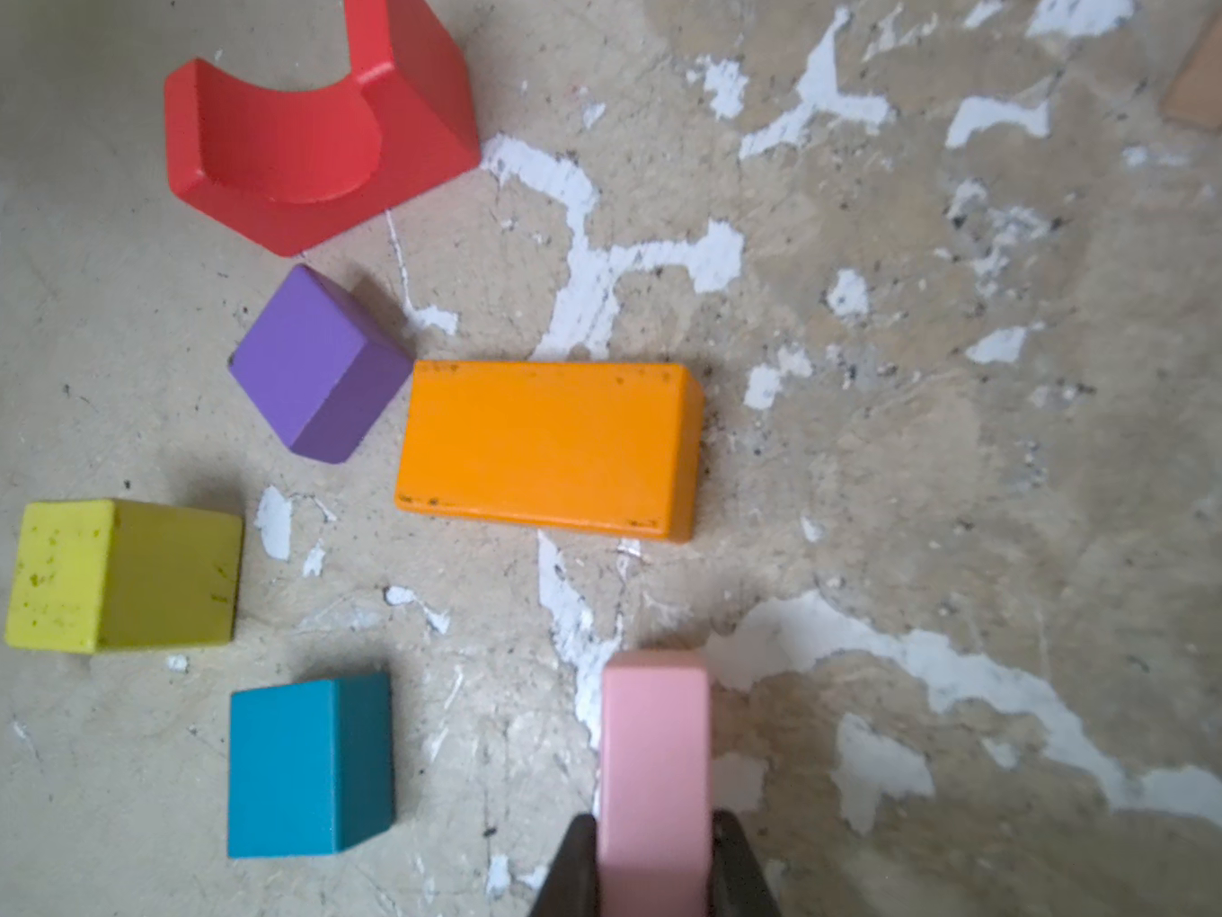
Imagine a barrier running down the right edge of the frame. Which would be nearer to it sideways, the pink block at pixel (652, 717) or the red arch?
The pink block.
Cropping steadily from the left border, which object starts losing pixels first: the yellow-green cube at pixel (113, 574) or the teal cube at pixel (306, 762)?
The yellow-green cube.
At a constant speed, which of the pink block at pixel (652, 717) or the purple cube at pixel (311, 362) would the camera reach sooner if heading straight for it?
The pink block.
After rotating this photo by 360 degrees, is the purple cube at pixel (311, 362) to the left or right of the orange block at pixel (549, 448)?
Left.
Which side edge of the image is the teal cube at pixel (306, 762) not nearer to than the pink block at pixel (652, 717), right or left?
Right.
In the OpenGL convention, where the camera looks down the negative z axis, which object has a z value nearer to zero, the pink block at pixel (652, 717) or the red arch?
The pink block.
